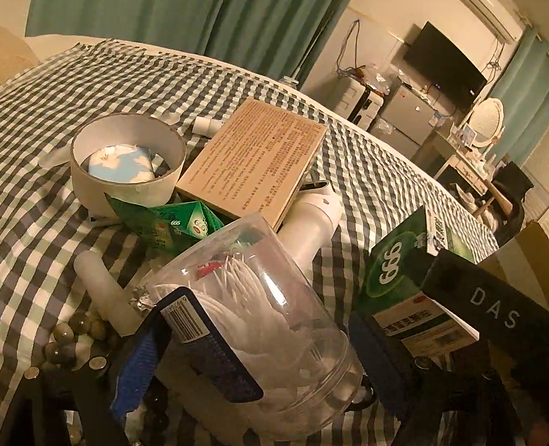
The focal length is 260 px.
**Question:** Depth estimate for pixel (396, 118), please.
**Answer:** 149.6 cm

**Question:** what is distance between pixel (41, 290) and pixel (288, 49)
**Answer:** 210.2 cm

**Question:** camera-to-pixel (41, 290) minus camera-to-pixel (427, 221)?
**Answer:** -6.8 cm

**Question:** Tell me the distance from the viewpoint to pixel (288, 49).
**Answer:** 166.0 cm

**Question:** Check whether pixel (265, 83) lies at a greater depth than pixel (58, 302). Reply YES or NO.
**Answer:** YES

